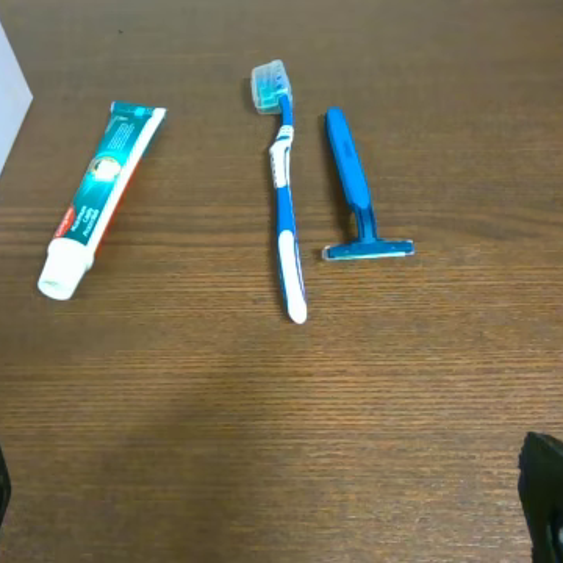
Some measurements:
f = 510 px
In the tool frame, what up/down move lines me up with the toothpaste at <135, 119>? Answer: Move the gripper 3cm up.
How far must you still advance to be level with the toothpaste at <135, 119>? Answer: Close to 25cm.
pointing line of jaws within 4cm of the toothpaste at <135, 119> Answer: No.
